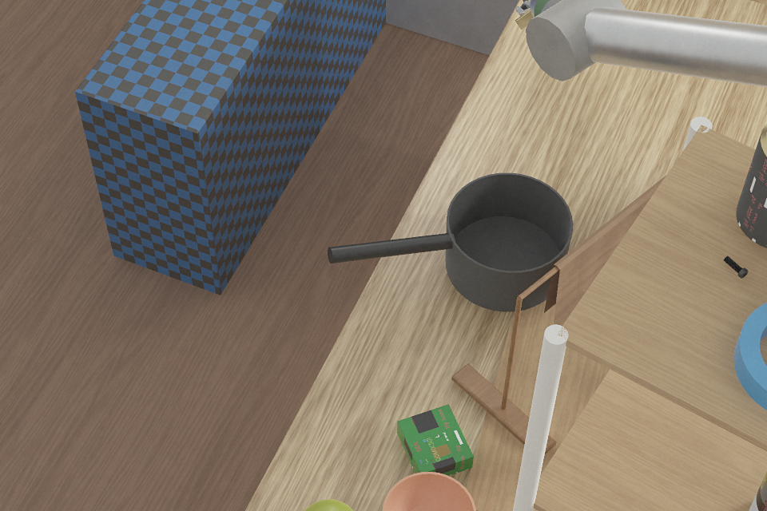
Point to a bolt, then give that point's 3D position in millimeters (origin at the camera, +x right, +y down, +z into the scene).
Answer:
[736,267], at (307, 11, 1276)

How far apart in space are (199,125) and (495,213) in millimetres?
614

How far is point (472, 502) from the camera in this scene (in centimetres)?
178.8

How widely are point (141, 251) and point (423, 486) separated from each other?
1.163 m

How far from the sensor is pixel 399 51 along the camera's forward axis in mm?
3221

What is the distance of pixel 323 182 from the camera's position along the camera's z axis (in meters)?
3.000

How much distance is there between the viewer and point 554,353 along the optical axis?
1.246 meters

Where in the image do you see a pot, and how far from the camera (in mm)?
(494, 238), 2067 mm

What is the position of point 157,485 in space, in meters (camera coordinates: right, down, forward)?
(-0.398, 0.407, 2.589)

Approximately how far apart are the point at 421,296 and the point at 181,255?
87.5 centimetres

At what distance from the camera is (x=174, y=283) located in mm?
2847

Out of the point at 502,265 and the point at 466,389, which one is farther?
the point at 502,265

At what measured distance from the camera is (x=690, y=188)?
133.7 cm

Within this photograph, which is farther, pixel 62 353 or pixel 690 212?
pixel 62 353

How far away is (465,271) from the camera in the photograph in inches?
77.28

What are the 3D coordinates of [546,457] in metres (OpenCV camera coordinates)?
(0.208, 0.258, 1.866)

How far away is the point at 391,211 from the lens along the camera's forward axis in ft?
9.704

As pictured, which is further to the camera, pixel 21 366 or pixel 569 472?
pixel 21 366

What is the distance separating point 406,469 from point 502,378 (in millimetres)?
184
